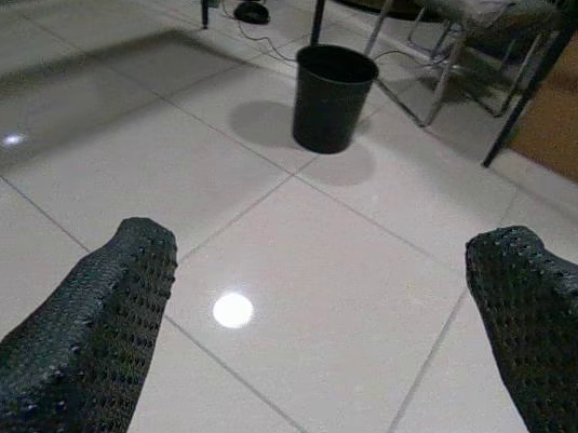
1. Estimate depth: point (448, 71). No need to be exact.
137 cm
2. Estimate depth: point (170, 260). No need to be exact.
10 cm
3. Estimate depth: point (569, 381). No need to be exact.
7 cm
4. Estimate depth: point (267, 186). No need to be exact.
120 cm
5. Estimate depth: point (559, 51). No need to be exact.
112 cm
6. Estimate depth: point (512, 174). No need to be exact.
139 cm
